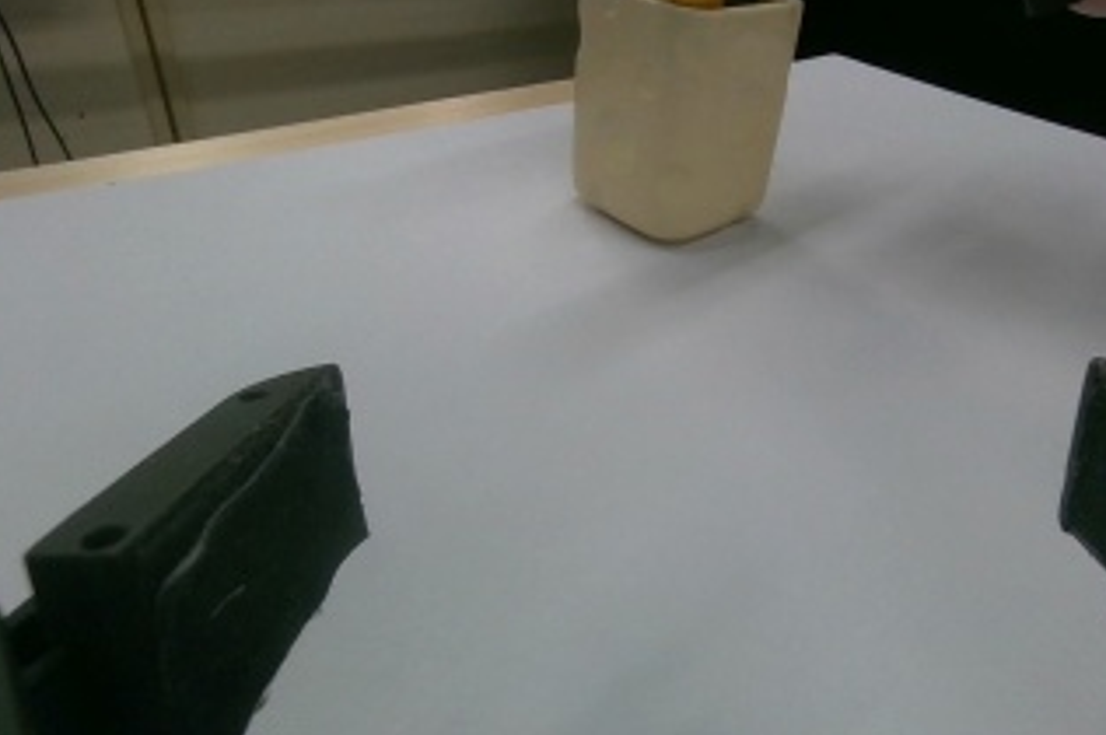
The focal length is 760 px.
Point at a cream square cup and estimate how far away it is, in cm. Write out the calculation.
Pixel: (680, 68)
Edge pixels: (650, 235), (689, 7)
Span in the image = sqrt((689 - 650)^2 + (235 - 7)^2) = 231 px
Actual span: about 10.1 cm
Distance from the camera = focal length * actual span / span in the image = 760 * 10.1 / 231 = 33.2 cm
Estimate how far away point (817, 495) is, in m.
0.239
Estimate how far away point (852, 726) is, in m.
0.177
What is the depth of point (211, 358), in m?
0.267
